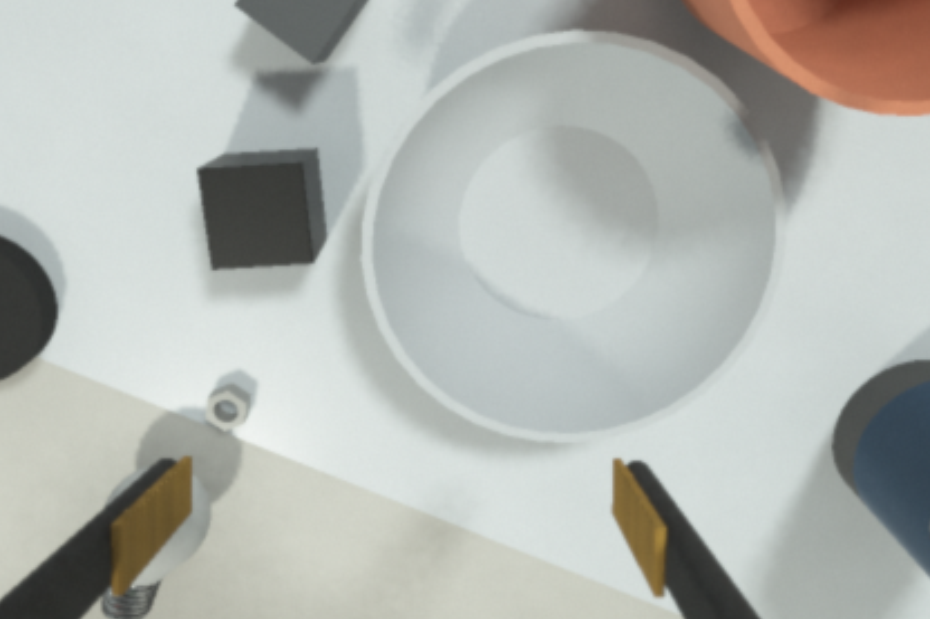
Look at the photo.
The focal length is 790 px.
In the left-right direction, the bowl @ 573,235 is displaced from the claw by 1.9 in right.
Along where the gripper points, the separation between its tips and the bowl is 3.5 in.
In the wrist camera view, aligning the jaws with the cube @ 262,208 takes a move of 1.7 in left and 2.2 in up.
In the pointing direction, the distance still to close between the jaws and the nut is 4.0 in.
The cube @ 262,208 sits 8.6 in from the camera.
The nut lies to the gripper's left.
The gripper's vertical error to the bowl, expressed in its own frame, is 1.9 in up.
